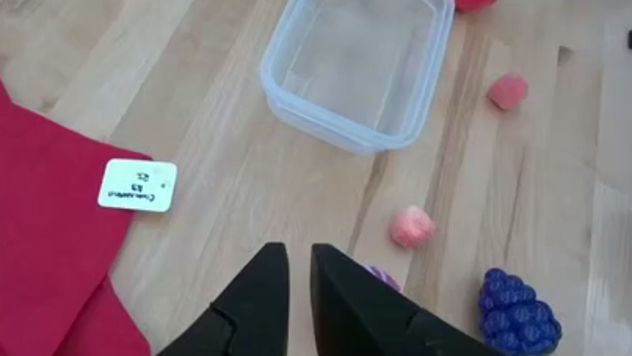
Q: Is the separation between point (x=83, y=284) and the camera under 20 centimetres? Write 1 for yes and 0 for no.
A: 0
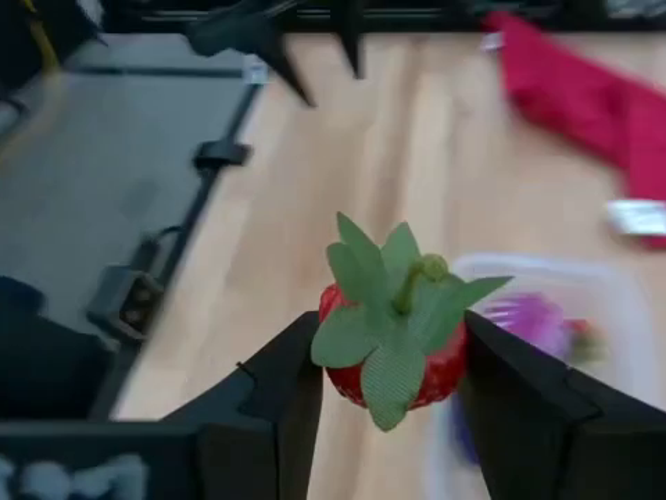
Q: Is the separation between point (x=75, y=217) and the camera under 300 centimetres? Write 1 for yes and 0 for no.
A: 1
